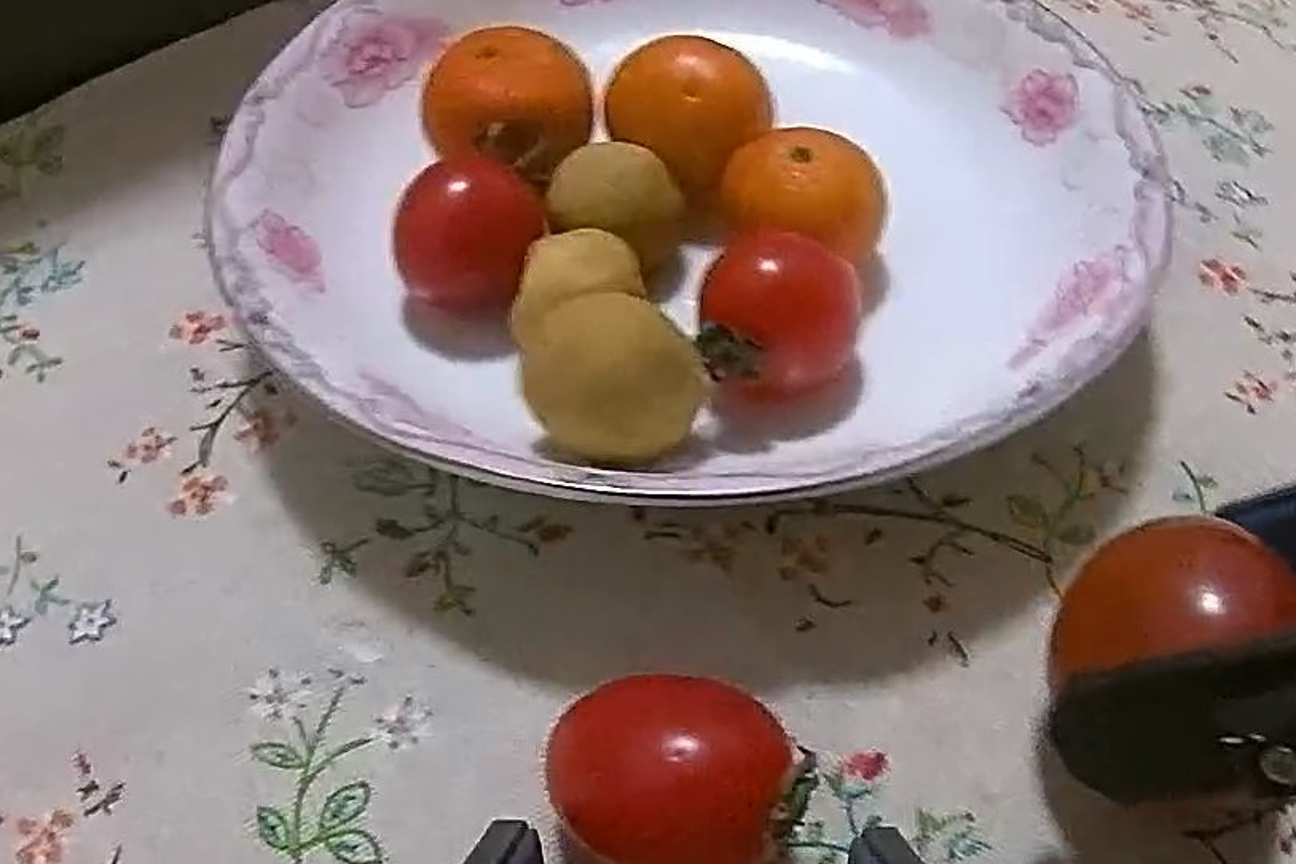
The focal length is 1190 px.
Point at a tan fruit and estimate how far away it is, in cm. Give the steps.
Position in the image: (609, 377)
Edge pixels: (545, 315), (676, 445)
Span in the image = √((676 − 545)² + (445 − 315)²) = 185 px
Actual span ≈ 2.9 cm
Distance from the camera = focal length × actual span / span in the image = 1190 × 2.9 / 185 = 18.7 cm
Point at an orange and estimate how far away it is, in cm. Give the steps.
Position in the image: (813, 182)
Edge pixels: (725, 169), (885, 206)
Span in the image = √((885 − 725)² + (206 − 169)²) = 164 px
Actual span ≈ 3.0 cm
Distance from the camera = focal length × actual span / span in the image = 1190 × 3.0 / 164 = 21.8 cm
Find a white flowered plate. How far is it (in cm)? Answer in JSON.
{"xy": [1017, 153], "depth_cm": 23.4}
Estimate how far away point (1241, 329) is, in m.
0.23
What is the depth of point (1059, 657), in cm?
16.2
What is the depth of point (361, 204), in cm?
22.5
